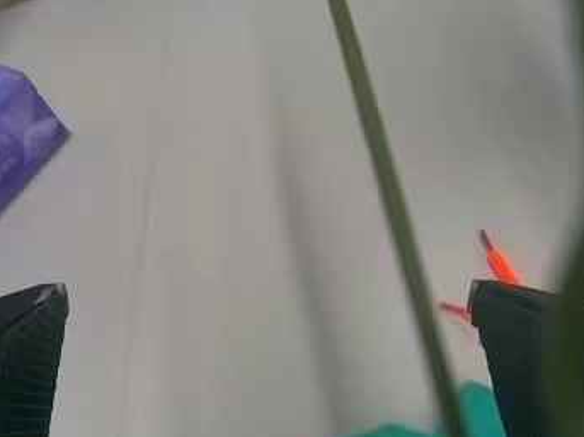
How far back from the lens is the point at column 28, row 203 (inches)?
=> It's 16.8 in away.
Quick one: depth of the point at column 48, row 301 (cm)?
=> Maybe 9.2 cm.
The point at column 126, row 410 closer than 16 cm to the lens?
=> no
